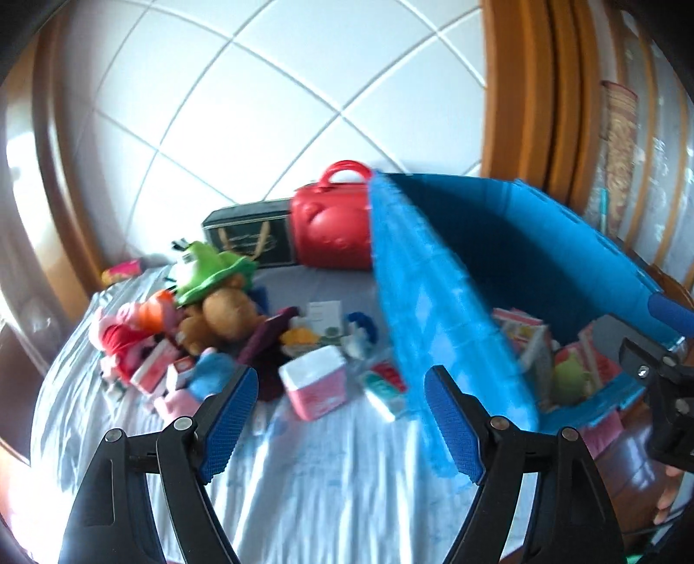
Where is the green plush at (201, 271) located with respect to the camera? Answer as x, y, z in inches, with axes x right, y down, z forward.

[-12.1, -2.1, 20.5]

